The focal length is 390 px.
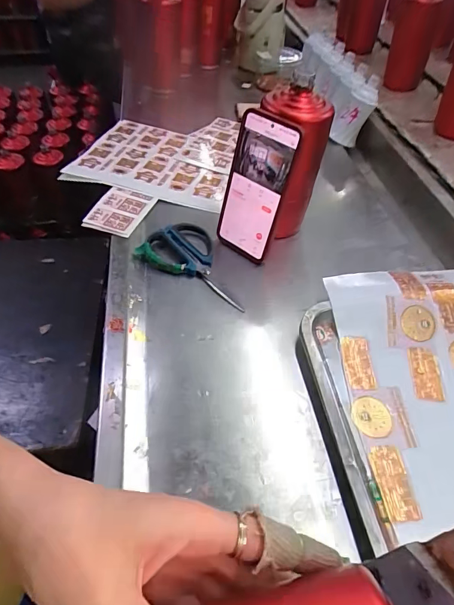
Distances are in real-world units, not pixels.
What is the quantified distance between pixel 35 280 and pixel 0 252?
0.528 feet

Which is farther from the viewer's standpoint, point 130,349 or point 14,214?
point 14,214

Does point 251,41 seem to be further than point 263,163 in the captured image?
Yes

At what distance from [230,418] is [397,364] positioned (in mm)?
186

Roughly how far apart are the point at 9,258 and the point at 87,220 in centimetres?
64.9

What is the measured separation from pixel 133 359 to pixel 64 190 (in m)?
0.812

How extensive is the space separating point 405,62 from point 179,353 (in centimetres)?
87.0

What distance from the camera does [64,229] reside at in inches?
44.39

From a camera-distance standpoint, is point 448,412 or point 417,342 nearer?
point 448,412

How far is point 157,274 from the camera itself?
0.491 m

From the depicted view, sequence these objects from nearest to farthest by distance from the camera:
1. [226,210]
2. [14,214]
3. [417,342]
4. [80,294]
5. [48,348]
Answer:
1. [417,342]
2. [226,210]
3. [48,348]
4. [80,294]
5. [14,214]

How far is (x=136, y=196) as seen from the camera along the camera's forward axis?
22.89 inches

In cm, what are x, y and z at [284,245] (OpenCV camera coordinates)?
(8.1, -8.0, 55.5)

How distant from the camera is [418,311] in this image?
443 millimetres

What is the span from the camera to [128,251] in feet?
1.649

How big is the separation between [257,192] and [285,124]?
80 mm

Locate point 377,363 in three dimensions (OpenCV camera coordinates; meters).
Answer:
(0.158, 0.064, 0.414)

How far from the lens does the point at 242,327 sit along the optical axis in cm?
43.6

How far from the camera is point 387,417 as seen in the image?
37.3 cm

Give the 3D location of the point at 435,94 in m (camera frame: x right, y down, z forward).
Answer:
(0.481, -0.480, 0.911)

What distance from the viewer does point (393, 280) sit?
47.1cm

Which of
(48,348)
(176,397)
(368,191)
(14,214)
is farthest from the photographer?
(14,214)

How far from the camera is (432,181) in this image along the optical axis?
0.621 meters
